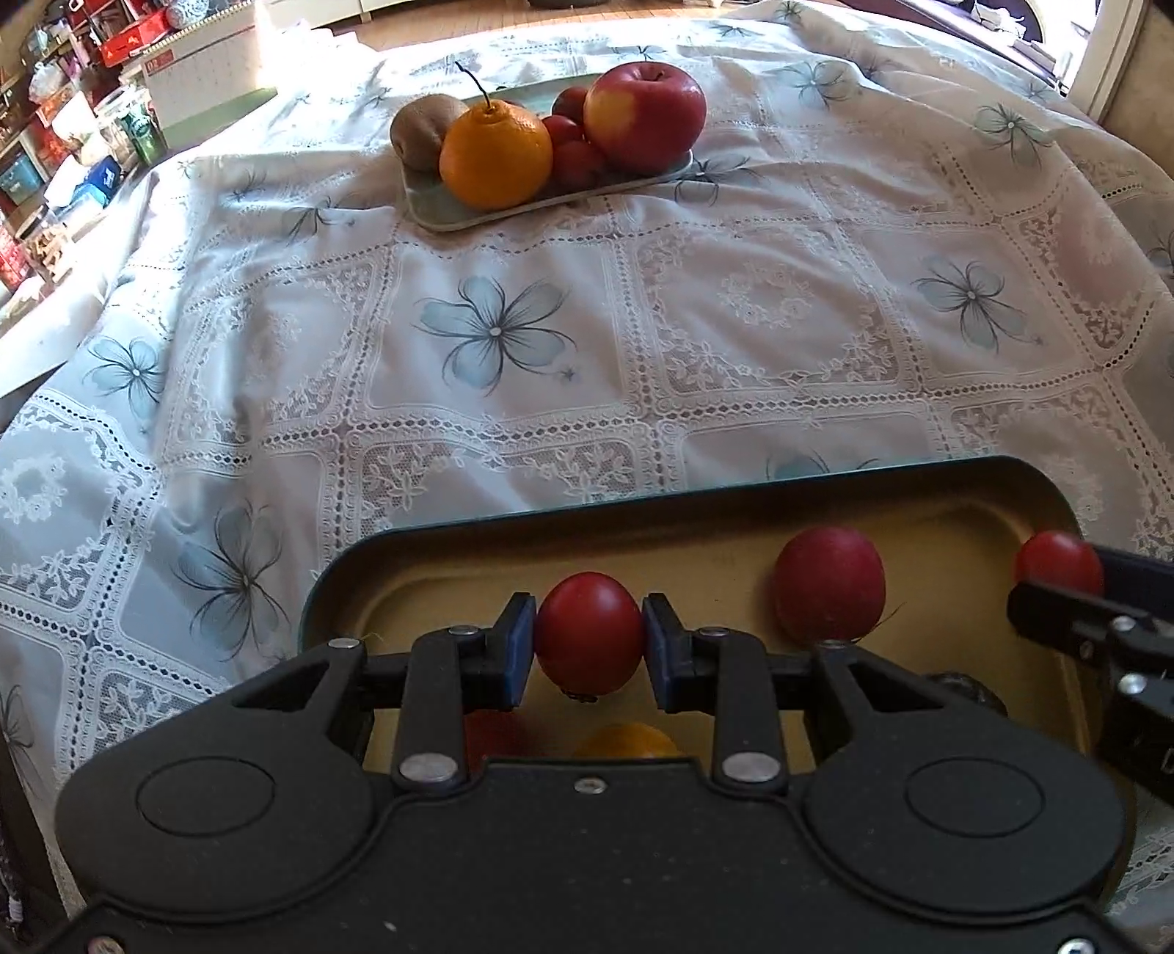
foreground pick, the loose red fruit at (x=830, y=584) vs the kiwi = The loose red fruit.
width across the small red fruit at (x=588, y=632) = 31 mm.
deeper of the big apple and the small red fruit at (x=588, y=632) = The big apple.
